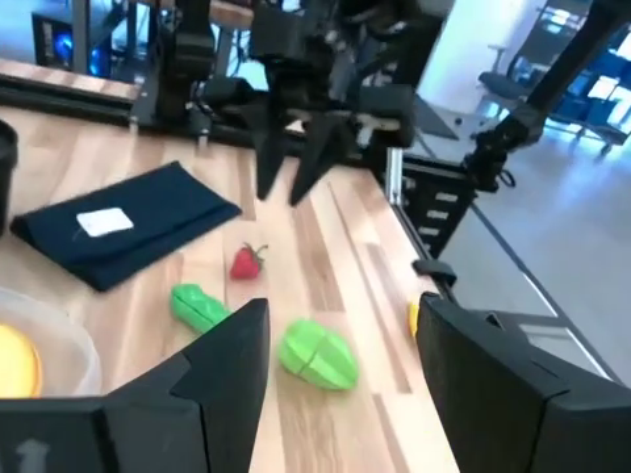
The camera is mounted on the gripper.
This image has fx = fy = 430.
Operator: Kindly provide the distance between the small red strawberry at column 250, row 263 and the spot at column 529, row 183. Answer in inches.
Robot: Approx. 150.9 inches.
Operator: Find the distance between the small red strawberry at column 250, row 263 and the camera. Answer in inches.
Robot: Approx. 18.0 inches.
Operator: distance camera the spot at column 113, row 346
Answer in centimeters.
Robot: Approx. 35.2 centimeters.
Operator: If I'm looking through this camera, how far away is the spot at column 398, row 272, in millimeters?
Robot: Approx. 566 millimeters.
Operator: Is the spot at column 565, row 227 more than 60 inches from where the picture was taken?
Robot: Yes.
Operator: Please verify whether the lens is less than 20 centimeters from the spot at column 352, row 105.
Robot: No.
